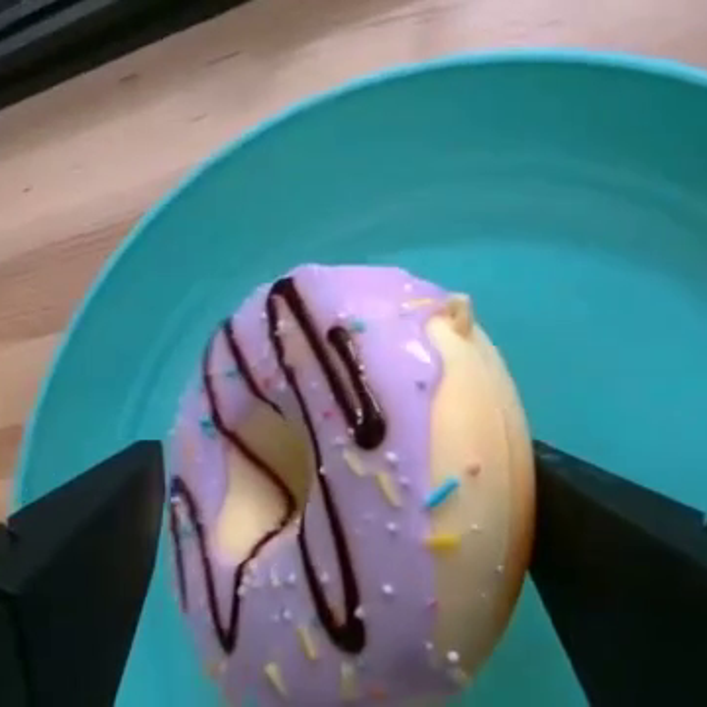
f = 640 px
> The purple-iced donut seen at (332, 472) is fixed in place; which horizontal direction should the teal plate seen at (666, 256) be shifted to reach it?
left
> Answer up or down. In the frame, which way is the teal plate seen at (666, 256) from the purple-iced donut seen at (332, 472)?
up
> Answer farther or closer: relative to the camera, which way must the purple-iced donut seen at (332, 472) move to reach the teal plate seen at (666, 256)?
farther
